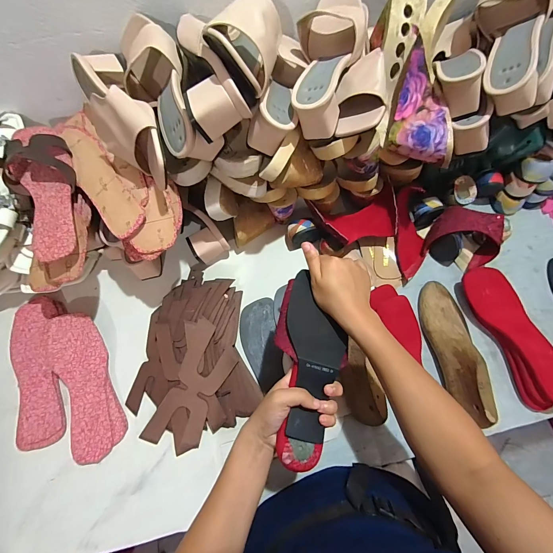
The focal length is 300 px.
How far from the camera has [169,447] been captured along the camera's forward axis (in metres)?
0.482

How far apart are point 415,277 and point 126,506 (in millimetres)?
621

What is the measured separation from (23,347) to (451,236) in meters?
0.800

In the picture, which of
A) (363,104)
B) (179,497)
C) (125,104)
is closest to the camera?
(125,104)

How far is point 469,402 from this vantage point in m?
0.458

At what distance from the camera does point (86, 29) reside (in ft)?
1.437

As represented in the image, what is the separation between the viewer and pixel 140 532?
44.6 cm

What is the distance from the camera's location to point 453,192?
0.574 meters

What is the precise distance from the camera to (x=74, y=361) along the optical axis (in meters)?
0.511

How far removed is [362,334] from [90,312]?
504 mm

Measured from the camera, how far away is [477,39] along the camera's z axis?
460 mm

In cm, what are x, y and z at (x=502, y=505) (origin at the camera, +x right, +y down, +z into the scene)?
(19.0, 19.2, 25.0)

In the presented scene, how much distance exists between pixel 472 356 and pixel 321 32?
1.823 ft

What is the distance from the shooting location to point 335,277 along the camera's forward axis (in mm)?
372

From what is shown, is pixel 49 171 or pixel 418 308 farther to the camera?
pixel 418 308

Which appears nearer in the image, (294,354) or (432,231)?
(294,354)

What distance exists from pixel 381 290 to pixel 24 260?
62.6cm

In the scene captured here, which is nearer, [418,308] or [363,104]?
[363,104]

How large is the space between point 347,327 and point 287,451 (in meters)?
0.157

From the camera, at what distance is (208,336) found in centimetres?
49.3

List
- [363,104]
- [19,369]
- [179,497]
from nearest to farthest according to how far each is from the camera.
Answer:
[363,104] → [179,497] → [19,369]

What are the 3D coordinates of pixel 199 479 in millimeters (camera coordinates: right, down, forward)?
(-122, 320, 470)

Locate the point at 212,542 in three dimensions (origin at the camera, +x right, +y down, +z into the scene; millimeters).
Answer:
(-66, 272, 306)
